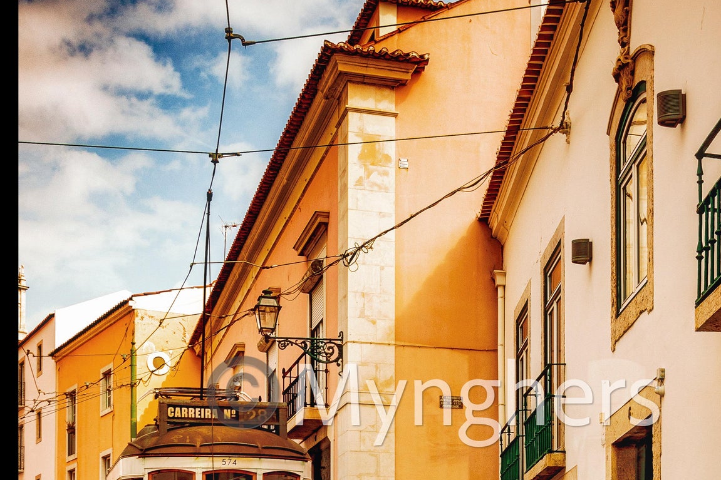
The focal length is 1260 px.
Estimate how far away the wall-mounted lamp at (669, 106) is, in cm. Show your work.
Edge pixels: (671, 89), (671, 127)
Actual size ~ 25.9 cm
Size in the image = 127 - 89 = 38 px
Depth = focal length * actual size / size in the image = 1260 * 25.9 / 38 = 858.8 cm
